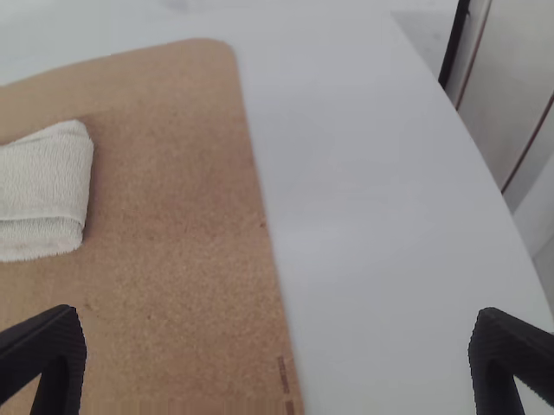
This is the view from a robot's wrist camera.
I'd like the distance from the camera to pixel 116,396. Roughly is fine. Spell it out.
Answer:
twenty-six centimetres
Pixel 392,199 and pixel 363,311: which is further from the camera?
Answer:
pixel 392,199
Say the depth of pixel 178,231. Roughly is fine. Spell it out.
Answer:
thirty-two centimetres
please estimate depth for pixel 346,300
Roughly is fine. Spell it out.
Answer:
twenty-nine centimetres
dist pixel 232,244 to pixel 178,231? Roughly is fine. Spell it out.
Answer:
four centimetres
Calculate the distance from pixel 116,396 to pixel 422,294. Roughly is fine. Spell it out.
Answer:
twenty centimetres
